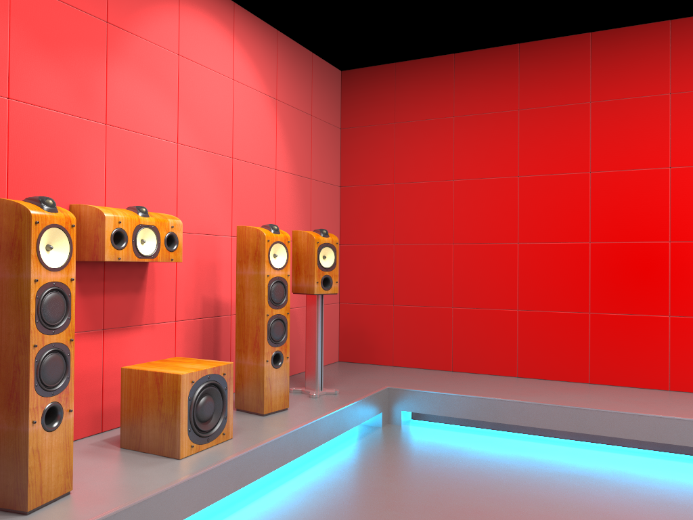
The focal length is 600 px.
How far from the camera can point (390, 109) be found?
16.3 ft

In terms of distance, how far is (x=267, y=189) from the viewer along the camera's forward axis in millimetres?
4174

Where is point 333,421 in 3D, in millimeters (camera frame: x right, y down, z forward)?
(-74, 906, 3368)

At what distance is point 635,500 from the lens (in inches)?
109

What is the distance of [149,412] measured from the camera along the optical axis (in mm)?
2597

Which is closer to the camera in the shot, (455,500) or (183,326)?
(455,500)

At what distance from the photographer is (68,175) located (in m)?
2.74

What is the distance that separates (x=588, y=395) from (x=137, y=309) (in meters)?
2.83

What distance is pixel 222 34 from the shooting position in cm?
373

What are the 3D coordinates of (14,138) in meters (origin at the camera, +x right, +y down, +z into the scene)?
(-1.39, -0.51, 2.51)

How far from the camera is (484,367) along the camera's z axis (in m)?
4.58

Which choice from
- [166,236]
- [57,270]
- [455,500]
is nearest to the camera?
[57,270]

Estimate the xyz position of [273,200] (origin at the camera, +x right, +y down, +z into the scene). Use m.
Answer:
(-0.51, -0.42, 4.24)

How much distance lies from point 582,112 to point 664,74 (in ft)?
1.84

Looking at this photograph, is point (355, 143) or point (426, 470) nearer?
point (426, 470)

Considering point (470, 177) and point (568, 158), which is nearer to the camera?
point (568, 158)

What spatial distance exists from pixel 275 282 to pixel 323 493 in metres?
1.13

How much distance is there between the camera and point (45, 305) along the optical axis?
201cm

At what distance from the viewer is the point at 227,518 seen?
8.30ft

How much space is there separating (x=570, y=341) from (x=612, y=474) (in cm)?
133

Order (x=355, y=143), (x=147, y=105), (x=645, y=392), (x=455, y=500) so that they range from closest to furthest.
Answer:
1. (x=455, y=500)
2. (x=147, y=105)
3. (x=645, y=392)
4. (x=355, y=143)

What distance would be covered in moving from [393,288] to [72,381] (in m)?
3.11

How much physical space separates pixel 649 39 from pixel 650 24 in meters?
0.11
